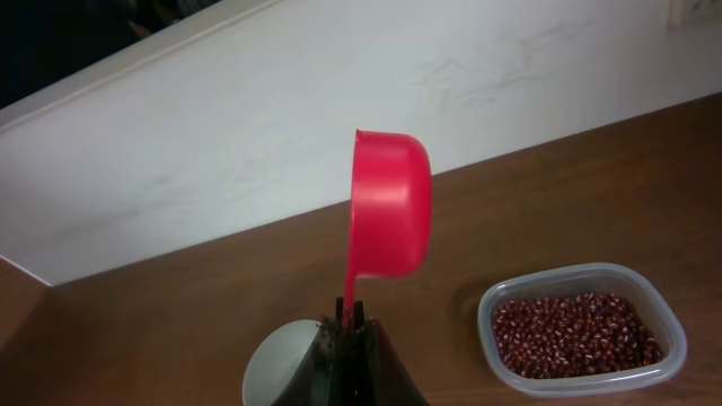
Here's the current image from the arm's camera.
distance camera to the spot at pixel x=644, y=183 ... 51 cm
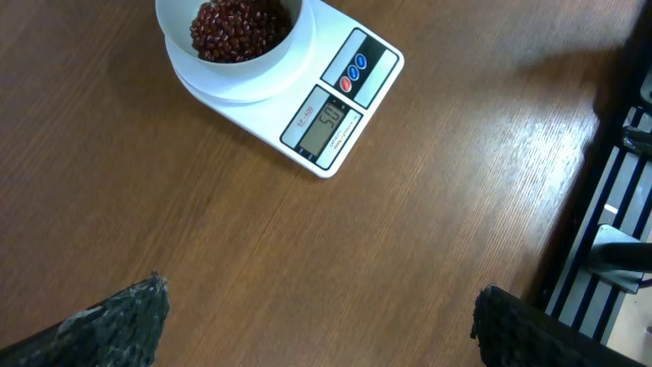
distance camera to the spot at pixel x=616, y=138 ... 33 cm
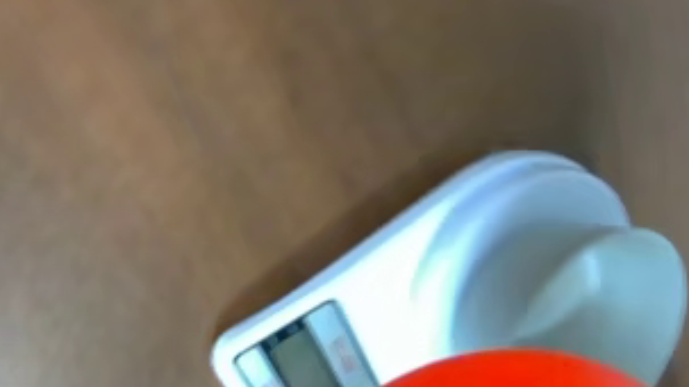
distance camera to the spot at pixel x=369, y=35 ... 33 cm
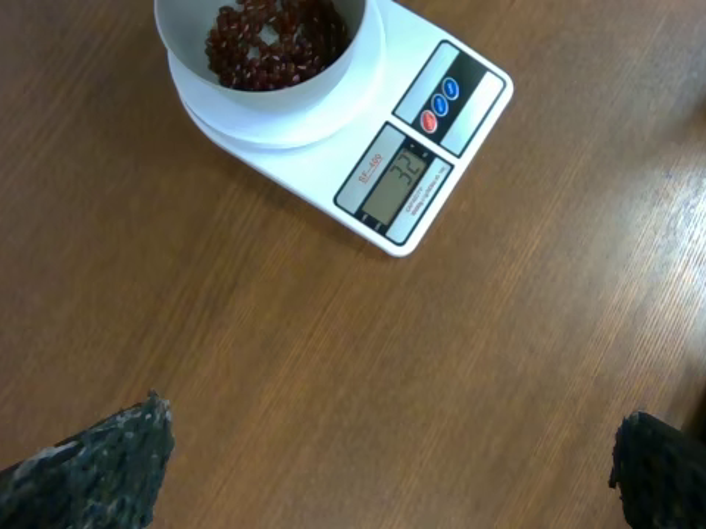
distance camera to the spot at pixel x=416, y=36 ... 33 cm
